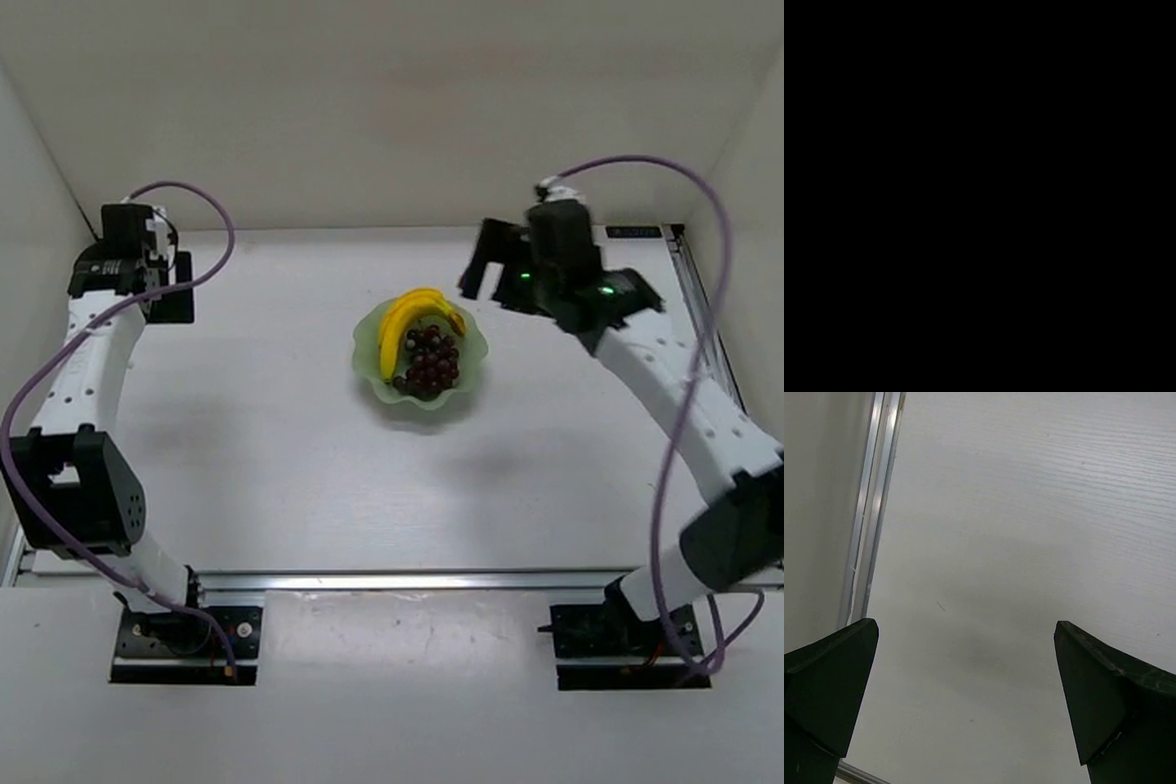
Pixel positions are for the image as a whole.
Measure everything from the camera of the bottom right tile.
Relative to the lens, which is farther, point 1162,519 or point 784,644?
point 784,644

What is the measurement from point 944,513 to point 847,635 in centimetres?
23.9

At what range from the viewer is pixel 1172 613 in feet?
0.980

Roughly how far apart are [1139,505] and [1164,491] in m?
0.023

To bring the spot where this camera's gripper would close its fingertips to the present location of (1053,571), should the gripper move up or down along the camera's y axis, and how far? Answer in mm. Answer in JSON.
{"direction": "up", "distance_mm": 34}

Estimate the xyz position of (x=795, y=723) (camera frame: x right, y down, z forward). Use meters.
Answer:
(-0.050, 0.037, 0.085)

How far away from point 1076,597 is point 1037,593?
0.038 meters

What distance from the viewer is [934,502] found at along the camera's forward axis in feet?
1.111

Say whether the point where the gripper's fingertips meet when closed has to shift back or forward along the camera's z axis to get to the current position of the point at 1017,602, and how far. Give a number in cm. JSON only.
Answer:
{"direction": "forward", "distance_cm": 18.4}

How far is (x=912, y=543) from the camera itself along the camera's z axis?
0.352 metres

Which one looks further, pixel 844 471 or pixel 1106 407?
pixel 844 471

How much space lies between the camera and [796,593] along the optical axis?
0.349 meters

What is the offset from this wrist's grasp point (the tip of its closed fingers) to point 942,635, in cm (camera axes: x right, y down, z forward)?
(-3.5, 3.6, 21.1)

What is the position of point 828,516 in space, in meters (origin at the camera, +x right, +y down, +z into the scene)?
(-0.172, -0.081, 0.361)

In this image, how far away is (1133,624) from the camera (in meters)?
0.308

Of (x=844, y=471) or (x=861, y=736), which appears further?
(x=861, y=736)

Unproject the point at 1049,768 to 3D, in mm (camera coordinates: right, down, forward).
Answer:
(78, 202, 354)

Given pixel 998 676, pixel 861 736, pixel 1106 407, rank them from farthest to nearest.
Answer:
pixel 861 736, pixel 998 676, pixel 1106 407

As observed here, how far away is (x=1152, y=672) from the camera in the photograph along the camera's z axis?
0.085m

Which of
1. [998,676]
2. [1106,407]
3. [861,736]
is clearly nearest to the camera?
[1106,407]

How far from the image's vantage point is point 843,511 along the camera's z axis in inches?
14.71

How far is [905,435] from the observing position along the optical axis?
0.336 meters

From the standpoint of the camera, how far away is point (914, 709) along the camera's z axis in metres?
0.385

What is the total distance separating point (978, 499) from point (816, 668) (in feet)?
0.861

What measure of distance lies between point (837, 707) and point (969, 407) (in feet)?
0.994

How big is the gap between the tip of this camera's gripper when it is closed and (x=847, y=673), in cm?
5.4

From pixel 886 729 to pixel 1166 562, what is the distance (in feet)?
1.211
